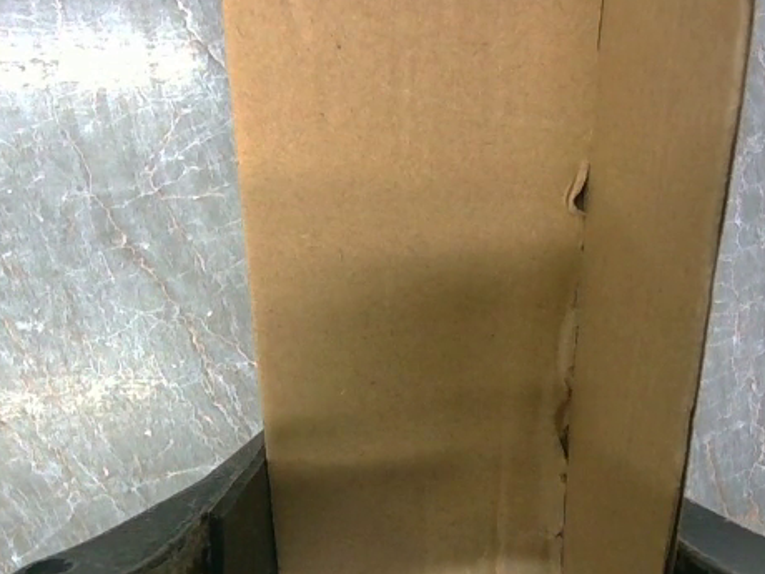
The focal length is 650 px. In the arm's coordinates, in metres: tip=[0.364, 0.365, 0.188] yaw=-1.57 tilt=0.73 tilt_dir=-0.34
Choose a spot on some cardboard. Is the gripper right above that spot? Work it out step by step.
Cardboard: pixel (413, 102)
Going straight down, the gripper lands at: (424, 441)
Gap right in the picture ≈ -0.010 m
Gap up in the picture ≈ 0.068 m
Picture right, in the arm's axes = (cos(yaw), sin(yaw)) = (cos(-1.57), sin(-1.57)) = (0.001, -1.000)
Picture up, in the arm's axes = (-sin(yaw), cos(yaw)) = (1.000, 0.001)
Move = gap right × picture right + gap up × picture up = -0.010 × (0.001, -1.000) + 0.068 × (1.000, 0.001) = (0.068, 0.010) m
Target = tip + move = (0.364, 0.365) + (0.068, 0.010) = (0.432, 0.375) m
Distance to move = √(0.068² + 0.010²) = 0.069 m
Lined up (within 0.02 m)? 0.069 ≥ 0.02, so no
